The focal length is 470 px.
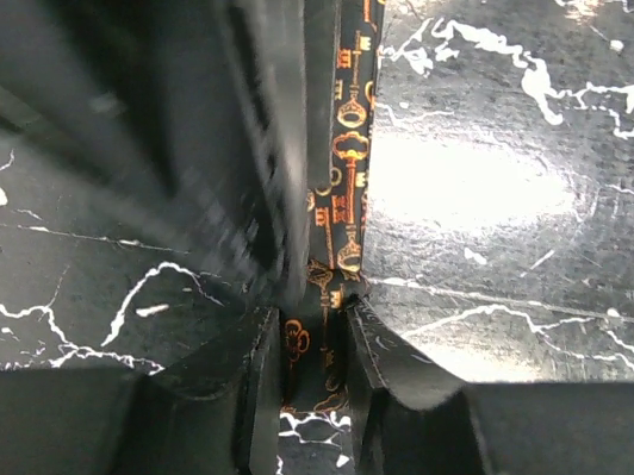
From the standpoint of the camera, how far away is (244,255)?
94 mm

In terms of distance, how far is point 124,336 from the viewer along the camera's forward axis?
16.3 cm

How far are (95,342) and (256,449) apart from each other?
105mm

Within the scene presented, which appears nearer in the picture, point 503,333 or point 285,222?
point 285,222

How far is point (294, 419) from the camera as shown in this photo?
0.544 ft

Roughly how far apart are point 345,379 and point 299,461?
0.044 meters

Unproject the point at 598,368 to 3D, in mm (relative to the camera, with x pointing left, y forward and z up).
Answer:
(-102, 165, -48)

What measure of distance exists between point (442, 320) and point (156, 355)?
10.2 cm

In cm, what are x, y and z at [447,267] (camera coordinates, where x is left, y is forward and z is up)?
(-4.6, 16.2, -1.0)

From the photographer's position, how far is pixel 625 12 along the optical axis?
6.12 inches

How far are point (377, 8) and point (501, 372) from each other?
0.132 meters

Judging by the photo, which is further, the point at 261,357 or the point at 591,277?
the point at 591,277

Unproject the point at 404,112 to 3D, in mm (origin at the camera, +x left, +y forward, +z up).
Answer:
(-30, 158, 43)

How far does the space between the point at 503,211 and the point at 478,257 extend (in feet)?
0.060

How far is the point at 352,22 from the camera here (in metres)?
0.147

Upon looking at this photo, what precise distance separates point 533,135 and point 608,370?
0.090 meters

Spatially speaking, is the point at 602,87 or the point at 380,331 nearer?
the point at 380,331

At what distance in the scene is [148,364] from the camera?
0.538 feet

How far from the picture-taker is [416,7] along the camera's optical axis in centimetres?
15.5

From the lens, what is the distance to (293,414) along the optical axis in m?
0.166

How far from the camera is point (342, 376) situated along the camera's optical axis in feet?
0.481
